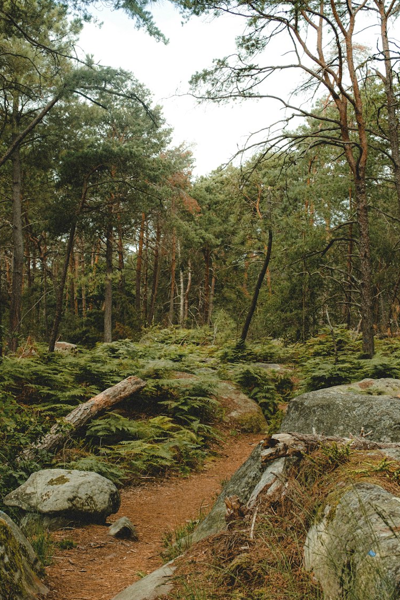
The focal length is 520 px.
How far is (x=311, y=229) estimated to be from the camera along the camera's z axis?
20.3 m

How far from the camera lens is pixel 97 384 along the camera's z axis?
10.1 m

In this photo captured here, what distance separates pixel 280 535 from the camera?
11.1 feet

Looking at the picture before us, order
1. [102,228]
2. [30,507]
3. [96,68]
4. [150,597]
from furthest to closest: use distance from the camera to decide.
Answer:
[102,228] > [96,68] > [30,507] > [150,597]

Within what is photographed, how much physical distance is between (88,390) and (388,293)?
71.2 feet

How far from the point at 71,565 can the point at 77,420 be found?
3591 millimetres

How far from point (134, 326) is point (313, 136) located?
57.1 feet

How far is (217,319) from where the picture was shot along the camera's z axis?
915 inches

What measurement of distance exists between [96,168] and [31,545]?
19.2m

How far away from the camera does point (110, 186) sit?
77.3ft

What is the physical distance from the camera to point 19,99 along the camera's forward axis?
1912 centimetres

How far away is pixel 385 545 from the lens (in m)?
2.39

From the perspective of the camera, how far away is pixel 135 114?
24961mm

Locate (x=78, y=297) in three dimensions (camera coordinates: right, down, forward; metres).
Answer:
(-8.24, -0.15, 35.51)

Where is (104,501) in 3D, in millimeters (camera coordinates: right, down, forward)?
(-1096, 2312, 6078)

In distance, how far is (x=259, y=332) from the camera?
24.7m

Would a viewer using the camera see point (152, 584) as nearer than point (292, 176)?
Yes

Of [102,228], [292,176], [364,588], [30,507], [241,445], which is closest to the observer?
[364,588]

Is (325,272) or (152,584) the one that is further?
(325,272)

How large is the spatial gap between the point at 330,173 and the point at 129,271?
1860 centimetres

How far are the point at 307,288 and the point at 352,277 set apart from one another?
7.36 m

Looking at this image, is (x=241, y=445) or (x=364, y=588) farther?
(x=241, y=445)

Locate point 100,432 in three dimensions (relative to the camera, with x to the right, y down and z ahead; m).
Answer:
(-1.55, 2.05, 8.19)
